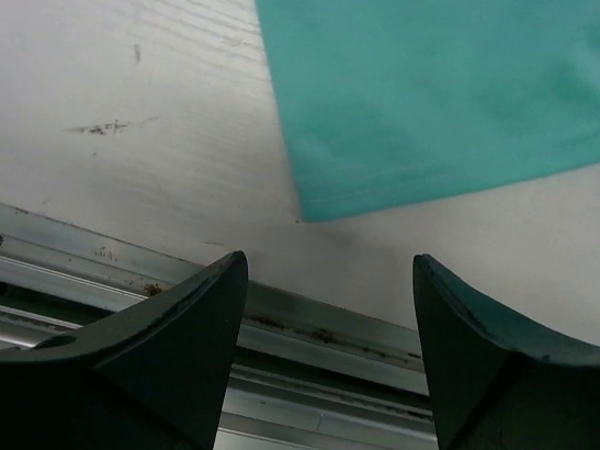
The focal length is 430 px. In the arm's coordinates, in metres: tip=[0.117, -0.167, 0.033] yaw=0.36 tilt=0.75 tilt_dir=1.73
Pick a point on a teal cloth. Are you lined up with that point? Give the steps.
Teal cloth: at (441, 70)
Going straight down, the gripper lands at: (323, 247)
Error right in the picture: about 0.044 m
Error up in the picture: about 0.069 m
Picture right, in the arm's axes = (cos(yaw), sin(yaw)) = (cos(0.36), sin(0.36)) = (0.936, 0.352)
Picture up, in the arm's axes = (-sin(yaw), cos(yaw)) = (-0.352, 0.936)
Move = error right * picture right + error up * picture up = 0.044 * (0.936, 0.352) + 0.069 * (-0.352, 0.936) = (0.017, 0.080) m
Goal = tip + move = (0.117, -0.167) + (0.017, 0.080) = (0.134, -0.087) m
Length of the move = sqrt(0.017^2 + 0.080^2) = 0.082 m
Lined up (within 0.02 m)? 0.082 >= 0.02, so no
